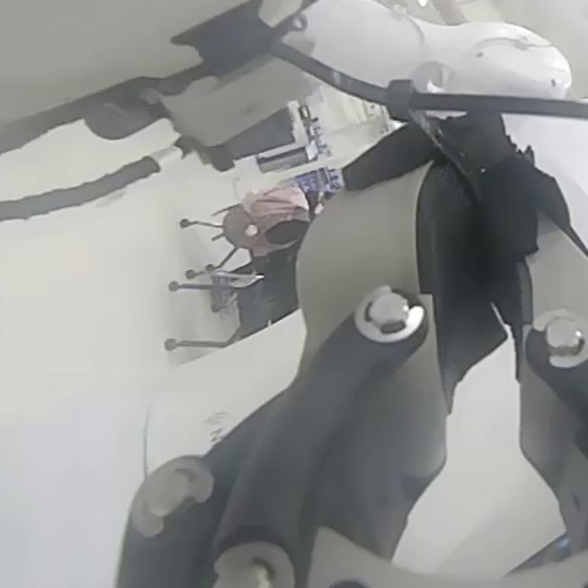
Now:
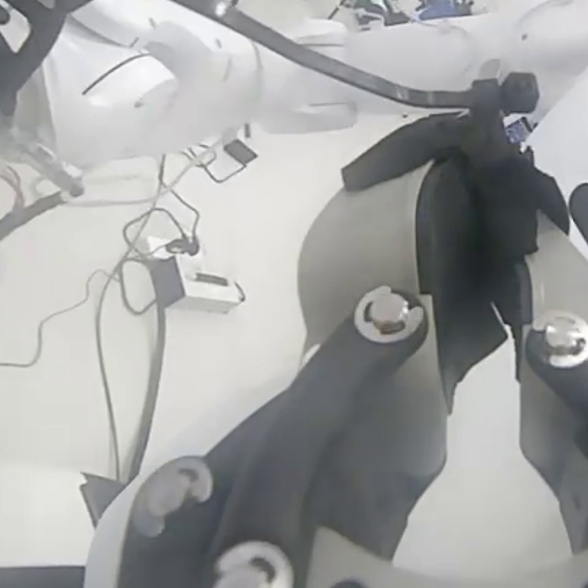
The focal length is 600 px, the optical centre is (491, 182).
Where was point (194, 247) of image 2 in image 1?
out of view
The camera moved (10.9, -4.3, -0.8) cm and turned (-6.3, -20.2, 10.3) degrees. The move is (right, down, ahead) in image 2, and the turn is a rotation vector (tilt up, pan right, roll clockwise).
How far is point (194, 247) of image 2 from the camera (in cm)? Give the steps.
Match in image 1: out of view, so can't triangulate
Depth by eye ≈ 189.1 cm
